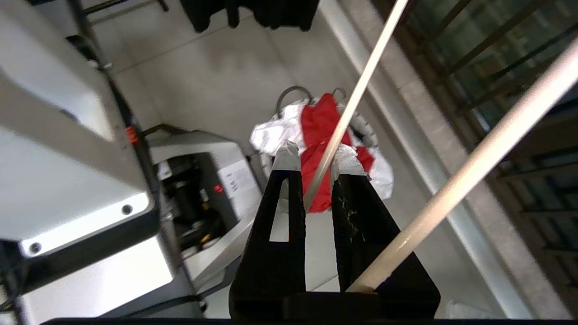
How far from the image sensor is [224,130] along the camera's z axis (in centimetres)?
125.5

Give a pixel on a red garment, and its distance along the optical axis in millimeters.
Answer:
[319, 118], 906 millimeters

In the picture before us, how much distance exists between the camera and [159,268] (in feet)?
1.038

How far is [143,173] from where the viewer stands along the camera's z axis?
0.361 m

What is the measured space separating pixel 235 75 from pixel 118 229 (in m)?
1.087

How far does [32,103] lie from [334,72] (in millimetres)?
1217

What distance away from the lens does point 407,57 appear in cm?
104.5

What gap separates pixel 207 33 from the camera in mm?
1335

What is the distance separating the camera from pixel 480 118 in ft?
3.110

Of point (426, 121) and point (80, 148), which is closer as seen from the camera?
point (80, 148)

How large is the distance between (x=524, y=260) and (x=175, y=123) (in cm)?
138.0

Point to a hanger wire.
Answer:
(344, 91)

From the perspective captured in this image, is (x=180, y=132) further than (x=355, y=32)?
No

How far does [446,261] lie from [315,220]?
1.849ft

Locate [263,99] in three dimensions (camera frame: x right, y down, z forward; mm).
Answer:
(-118, -282, 1280)

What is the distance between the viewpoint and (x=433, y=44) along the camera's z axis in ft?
3.159

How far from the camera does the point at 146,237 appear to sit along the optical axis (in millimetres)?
321

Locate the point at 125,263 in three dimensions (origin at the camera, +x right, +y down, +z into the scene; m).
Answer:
(-0.175, 0.106, 0.311)

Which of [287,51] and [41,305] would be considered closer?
[41,305]
